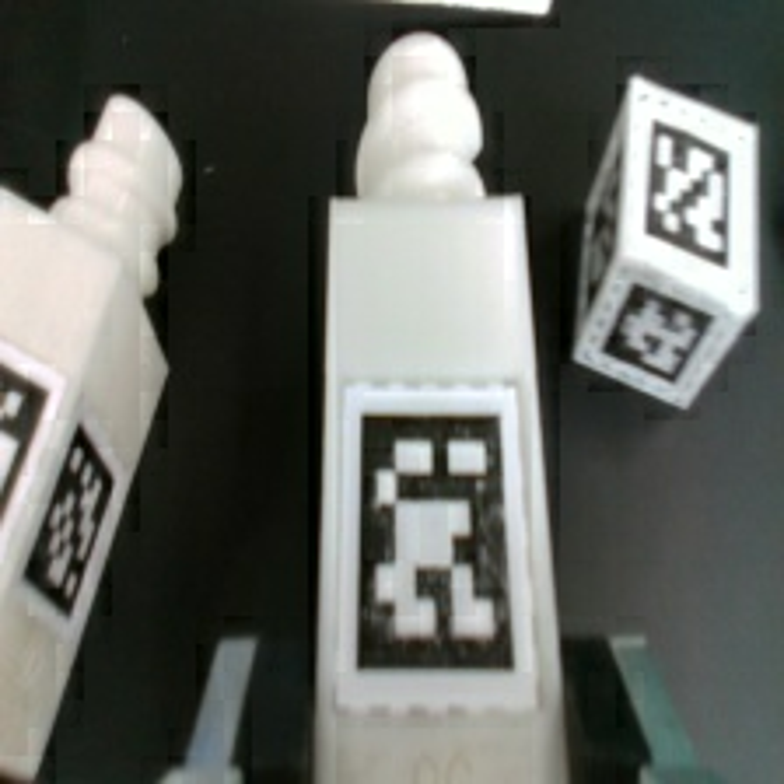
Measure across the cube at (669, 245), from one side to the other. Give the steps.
Actual size ≈ 4.4 cm
Opposite edges: (585, 216), (757, 276)
Size in pixels = √((757 − 585)² + (276 − 216)²) = 182 px
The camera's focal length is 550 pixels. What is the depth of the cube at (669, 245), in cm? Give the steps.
Depth = focal length × actual size ÷ size in pixels = 550 × 4.4 ÷ 182 = 13.3 cm
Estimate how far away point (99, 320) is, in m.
0.115
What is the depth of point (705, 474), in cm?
14.6
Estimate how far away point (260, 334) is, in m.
0.150
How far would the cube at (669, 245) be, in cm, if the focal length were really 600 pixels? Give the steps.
Depth = focal length × actual size ÷ size in pixels = 600 × 4.4 ÷ 182 = 14.5 cm
